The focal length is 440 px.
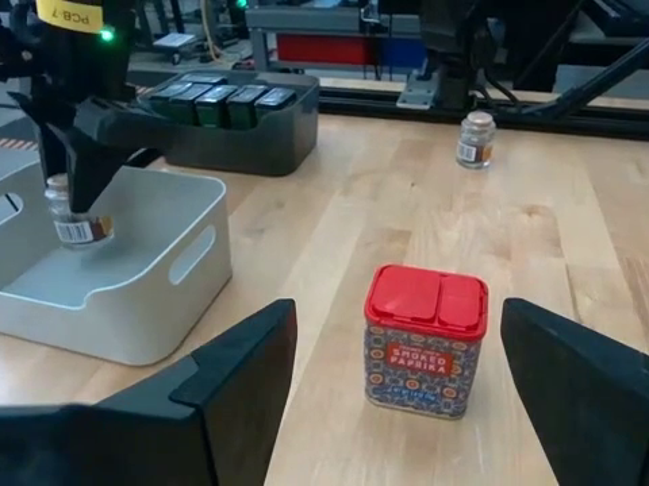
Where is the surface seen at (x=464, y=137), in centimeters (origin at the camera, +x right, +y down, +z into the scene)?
(16.9, -12.8, 51.7)

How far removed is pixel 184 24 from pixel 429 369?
18.487ft

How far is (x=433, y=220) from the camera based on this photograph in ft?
1.436

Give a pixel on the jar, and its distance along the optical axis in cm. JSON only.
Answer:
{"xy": [79, 222], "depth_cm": 36.8}

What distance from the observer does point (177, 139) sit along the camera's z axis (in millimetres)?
541

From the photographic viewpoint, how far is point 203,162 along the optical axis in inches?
21.56

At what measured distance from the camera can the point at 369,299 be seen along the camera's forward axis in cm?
24.2

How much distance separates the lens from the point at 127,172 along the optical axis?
0.382 meters

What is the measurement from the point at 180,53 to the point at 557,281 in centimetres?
474.4

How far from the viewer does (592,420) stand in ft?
0.224

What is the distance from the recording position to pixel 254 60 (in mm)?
2544

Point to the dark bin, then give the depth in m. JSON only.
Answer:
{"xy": [223, 100], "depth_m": 0.509}

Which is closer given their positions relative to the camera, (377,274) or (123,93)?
(377,274)

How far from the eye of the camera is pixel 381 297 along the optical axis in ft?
0.788

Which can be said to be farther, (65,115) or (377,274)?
(65,115)

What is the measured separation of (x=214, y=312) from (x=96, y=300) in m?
0.103

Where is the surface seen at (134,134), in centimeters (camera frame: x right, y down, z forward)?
(-12.3, -7.1, 29.5)

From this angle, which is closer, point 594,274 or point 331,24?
point 594,274

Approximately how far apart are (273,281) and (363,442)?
0.534 feet
